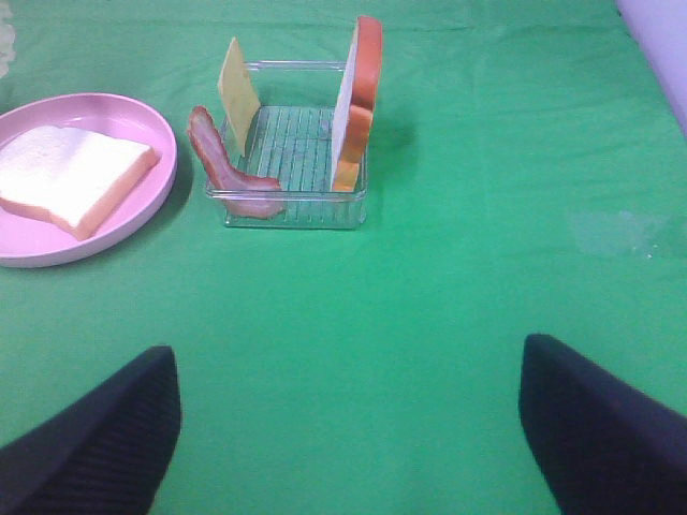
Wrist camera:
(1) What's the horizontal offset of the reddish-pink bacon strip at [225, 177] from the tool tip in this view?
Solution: My estimate is 3.6 inches to the left.
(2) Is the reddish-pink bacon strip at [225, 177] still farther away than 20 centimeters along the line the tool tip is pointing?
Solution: yes
